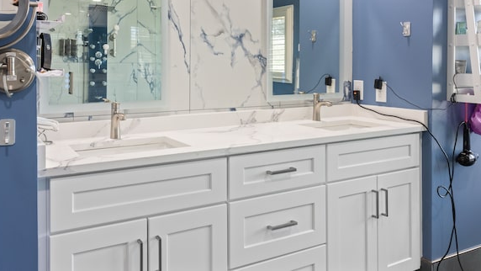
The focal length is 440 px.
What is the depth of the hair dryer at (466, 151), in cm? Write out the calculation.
Endpoints: (467, 124), (459, 164)
Real size: about 24.0 cm
Size in pixels = sqrt((467 - 459)^2 + (164 - 124)^2) = 41 px
Depth = focal length * real size / size in pixels = 440 * 24.0 / 41 = 257.6 cm
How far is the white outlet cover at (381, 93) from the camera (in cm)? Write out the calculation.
Endpoints: (382, 81), (382, 102)
Real size: about 13.9 cm
Size in pixels = 102 - 81 = 21 px
Depth = focal length * real size / size in pixels = 440 * 13.9 / 21 = 291.2 cm
